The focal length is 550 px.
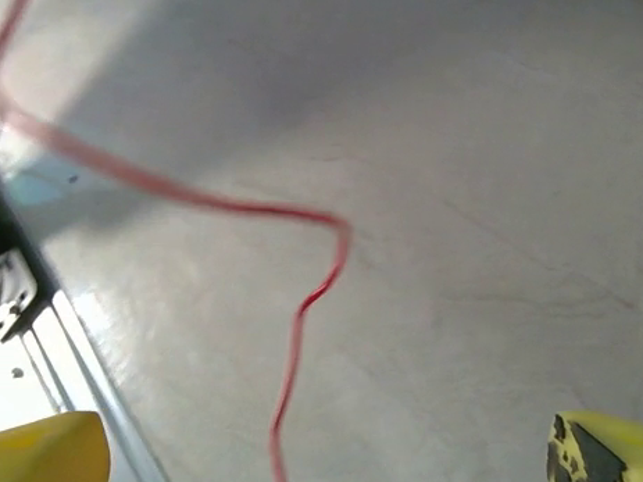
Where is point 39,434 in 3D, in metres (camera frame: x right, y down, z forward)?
(-0.042, 0.029, 0.082)

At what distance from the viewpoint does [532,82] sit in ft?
0.896

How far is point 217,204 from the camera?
360 mm

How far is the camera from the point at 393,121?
1.006 ft

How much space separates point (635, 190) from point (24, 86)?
0.475 m

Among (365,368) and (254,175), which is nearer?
(365,368)

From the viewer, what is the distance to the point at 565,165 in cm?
26.3

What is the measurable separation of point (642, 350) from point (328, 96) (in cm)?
21.2

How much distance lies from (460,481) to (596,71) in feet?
0.693

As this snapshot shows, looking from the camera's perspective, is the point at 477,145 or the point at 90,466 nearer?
the point at 90,466

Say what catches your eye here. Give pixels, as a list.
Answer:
- thin red wire [290,360]

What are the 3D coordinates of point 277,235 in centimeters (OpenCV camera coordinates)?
(-2.7, -0.3, 33.6)

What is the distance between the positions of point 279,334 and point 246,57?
18.2 cm

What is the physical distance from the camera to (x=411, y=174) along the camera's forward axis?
0.980 ft

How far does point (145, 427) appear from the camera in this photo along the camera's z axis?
0.371 m

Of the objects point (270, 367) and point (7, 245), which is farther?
point (7, 245)

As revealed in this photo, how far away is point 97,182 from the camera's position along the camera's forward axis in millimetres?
416

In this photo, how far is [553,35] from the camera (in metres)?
0.270
